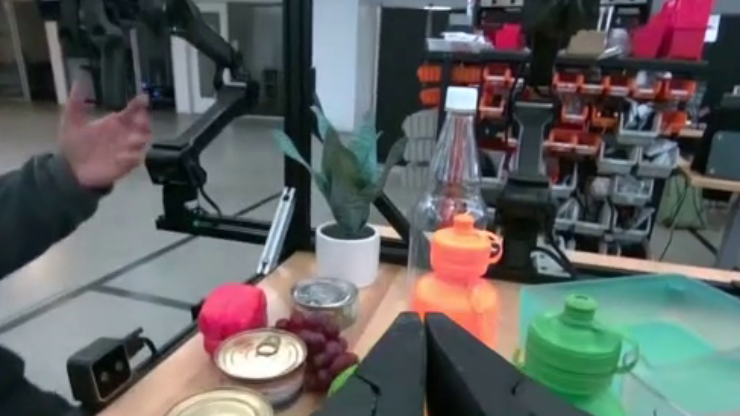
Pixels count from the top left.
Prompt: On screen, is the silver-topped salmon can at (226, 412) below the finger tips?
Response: Yes.

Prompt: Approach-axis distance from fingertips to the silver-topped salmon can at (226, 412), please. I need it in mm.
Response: 223 millimeters.

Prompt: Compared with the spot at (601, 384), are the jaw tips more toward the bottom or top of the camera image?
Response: The jaw tips are closer to the top edge than the spot at (601, 384).

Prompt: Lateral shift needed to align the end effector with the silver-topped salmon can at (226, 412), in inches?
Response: Close to 5.0 inches to the left.

